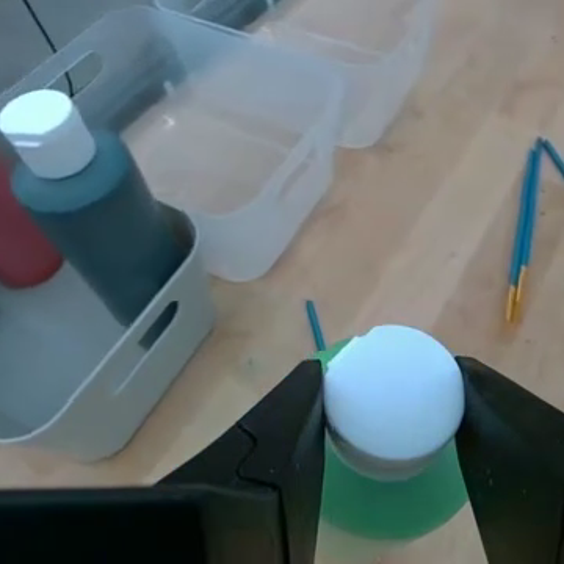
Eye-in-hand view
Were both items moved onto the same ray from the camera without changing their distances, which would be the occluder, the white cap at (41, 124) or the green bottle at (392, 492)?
the green bottle
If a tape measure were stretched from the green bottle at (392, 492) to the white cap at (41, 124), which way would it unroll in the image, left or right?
left
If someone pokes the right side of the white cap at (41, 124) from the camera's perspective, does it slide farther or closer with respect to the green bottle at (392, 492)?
farther
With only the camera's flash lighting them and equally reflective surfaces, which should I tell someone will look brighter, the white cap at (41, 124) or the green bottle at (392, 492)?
the green bottle
